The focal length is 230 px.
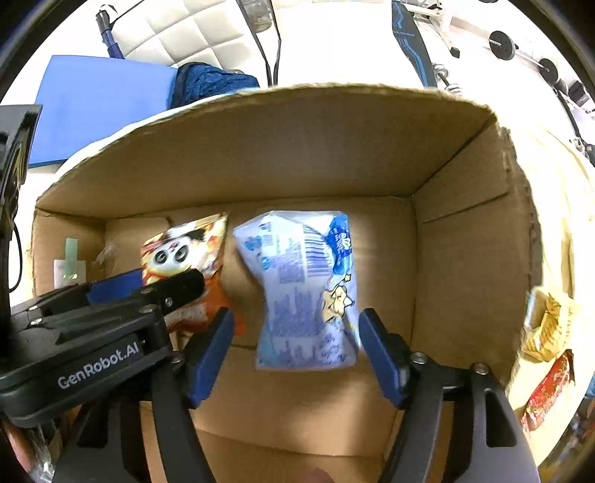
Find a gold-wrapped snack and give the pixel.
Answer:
(547, 327)

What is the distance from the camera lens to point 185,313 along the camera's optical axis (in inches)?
5.04

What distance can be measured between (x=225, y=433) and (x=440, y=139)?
273 millimetres

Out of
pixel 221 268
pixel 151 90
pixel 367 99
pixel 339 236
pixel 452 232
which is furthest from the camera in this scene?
pixel 151 90

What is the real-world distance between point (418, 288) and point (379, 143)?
99 mm

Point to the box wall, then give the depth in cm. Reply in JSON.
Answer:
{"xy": [465, 260], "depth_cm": 8.2}

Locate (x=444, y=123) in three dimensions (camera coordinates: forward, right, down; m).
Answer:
(0.061, 0.055, -0.047)

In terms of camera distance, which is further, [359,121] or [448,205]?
[448,205]

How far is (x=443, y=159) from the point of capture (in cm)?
8.5

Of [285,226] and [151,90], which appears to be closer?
[285,226]

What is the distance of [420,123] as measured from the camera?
6.5 cm

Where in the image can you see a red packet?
(547, 394)

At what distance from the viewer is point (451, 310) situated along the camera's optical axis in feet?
0.30

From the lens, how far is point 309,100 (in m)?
0.06

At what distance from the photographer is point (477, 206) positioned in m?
0.07

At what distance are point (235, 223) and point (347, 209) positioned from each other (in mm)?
80

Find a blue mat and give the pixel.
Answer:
(100, 100)

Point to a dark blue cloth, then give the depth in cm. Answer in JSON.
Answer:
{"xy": [212, 84], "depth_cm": 46.6}

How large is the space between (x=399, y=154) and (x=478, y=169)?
0.04 metres

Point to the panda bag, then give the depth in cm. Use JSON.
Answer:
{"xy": [186, 256], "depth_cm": 13.3}

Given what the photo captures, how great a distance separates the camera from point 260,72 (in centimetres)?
51.5

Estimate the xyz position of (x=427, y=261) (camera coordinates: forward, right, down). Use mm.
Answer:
(124, 81, 6)

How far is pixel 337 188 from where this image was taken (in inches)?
5.25
